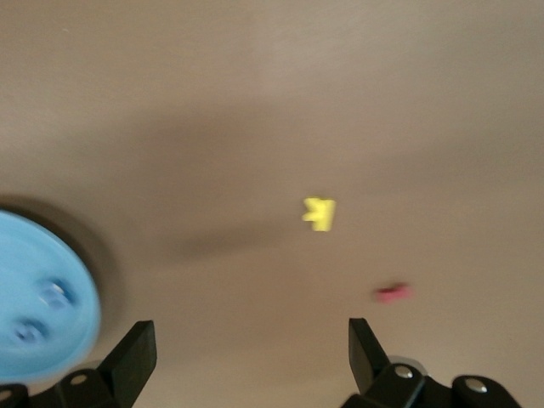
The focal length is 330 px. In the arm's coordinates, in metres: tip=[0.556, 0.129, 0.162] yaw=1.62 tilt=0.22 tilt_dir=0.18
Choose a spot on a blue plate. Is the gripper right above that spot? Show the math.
Blue plate: at (49, 305)
Spot straight below the gripper: (255, 209)
Gap right in the image ~ -0.216 m
Gap up in the image ~ -0.098 m
Image right, in the arm's axes = (cos(yaw), sin(yaw)) = (cos(1.62), sin(1.62)) = (-0.049, 0.999)
Image up, in the arm's axes = (-sin(yaw), cos(yaw)) = (-0.999, -0.049)
Move = gap right * image right + gap up * image up = -0.216 * (-0.049, 0.999) + (-0.098) * (-0.999, -0.049) = (0.108, -0.211) m
Goal = tip + move = (0.556, 0.129) + (0.108, -0.211) = (0.664, -0.082) m
Length of the move = sqrt(0.108**2 + (-0.211)**2) = 0.237 m
Lined up (within 0.02 m)? 0.237 >= 0.02, so no
